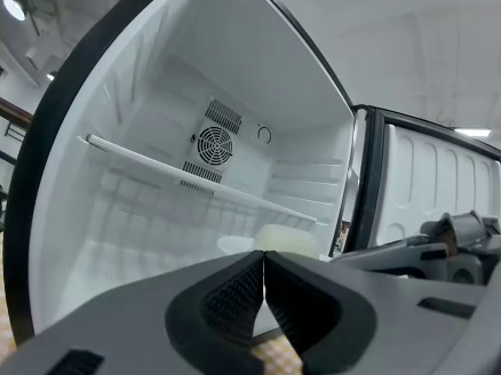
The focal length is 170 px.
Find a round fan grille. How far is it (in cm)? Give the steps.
Pixel: (213, 143)
Edge pixels: (214, 127), (214, 165)
Apparent span = 165 - 127 = 38 px
Actual span ≈ 8.1 cm
Distance from the camera = focal length · actual span / apparent span = 170 · 8.1 / 38 = 36.2 cm
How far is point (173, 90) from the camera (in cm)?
29.9
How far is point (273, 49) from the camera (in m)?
0.245
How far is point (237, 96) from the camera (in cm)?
38.4
